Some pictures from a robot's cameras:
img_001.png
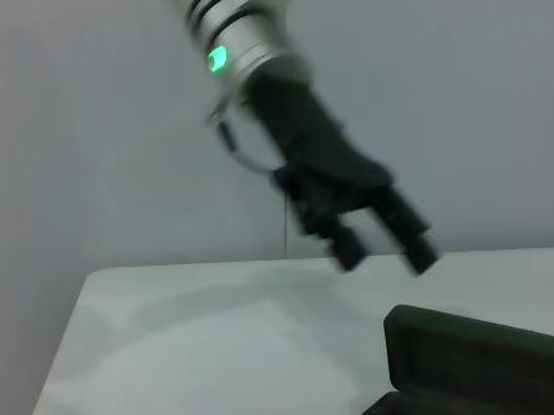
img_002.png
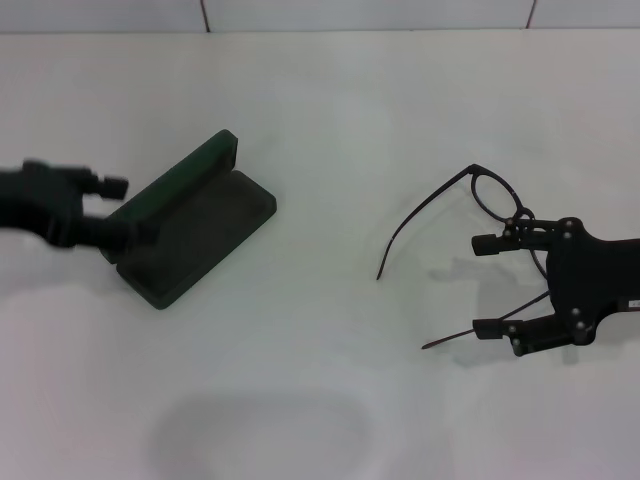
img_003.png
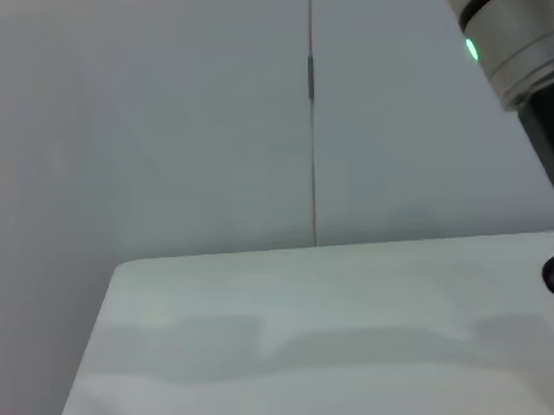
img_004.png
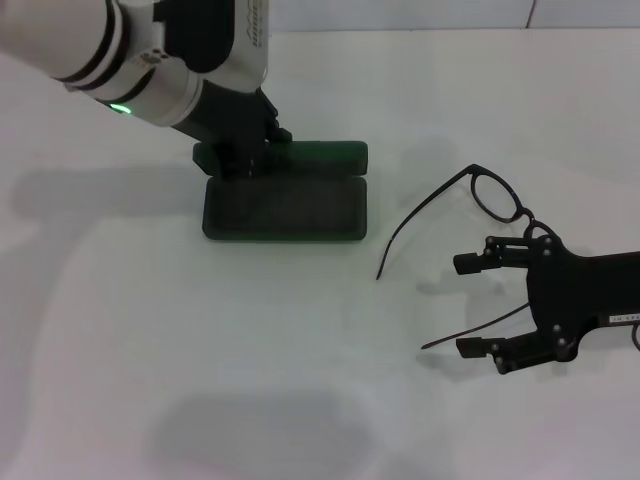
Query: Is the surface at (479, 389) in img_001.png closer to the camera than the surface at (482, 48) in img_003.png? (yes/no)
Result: no
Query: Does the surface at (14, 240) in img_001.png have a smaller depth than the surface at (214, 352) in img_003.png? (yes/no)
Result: no
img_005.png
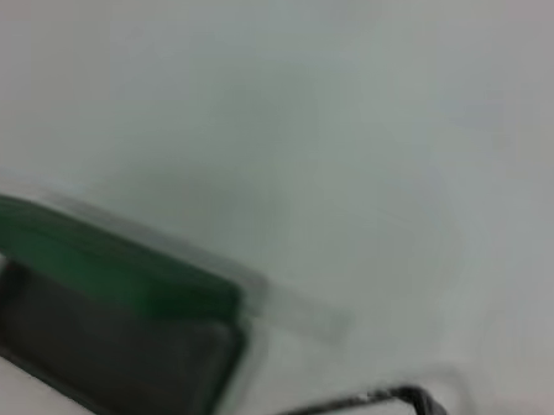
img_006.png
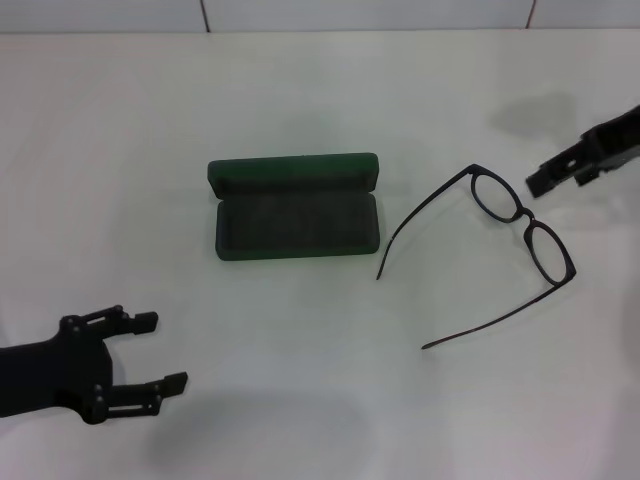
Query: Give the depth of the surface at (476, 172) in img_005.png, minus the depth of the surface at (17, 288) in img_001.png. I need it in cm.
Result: -47.2
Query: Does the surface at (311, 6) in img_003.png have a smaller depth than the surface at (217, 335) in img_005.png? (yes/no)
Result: no
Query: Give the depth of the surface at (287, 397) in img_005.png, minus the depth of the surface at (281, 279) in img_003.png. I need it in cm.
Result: -38.0
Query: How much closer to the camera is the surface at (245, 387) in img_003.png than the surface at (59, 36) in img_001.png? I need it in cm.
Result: 22.2
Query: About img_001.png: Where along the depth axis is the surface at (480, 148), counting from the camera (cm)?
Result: 83.9
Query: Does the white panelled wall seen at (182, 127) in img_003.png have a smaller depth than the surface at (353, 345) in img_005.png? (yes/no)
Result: no
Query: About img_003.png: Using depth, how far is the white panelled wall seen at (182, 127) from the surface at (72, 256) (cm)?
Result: 18.6
